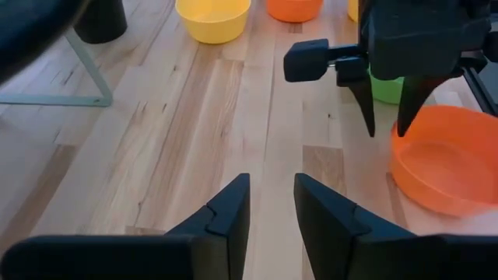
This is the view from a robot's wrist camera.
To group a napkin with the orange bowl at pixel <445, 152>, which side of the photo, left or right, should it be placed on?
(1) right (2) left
1
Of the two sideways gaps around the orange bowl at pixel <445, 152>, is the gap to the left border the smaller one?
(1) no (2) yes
1
